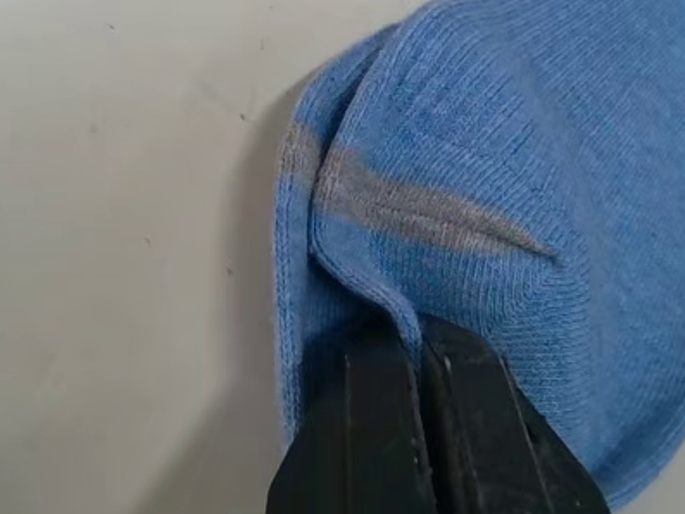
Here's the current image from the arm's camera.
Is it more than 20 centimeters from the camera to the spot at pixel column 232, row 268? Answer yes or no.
no
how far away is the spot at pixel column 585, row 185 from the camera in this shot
~12.0 centimeters
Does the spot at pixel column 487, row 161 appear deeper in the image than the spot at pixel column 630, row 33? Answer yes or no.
no
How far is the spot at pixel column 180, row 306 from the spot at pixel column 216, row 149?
~2.4 centimeters
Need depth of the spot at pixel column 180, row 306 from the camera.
~9.0 centimeters
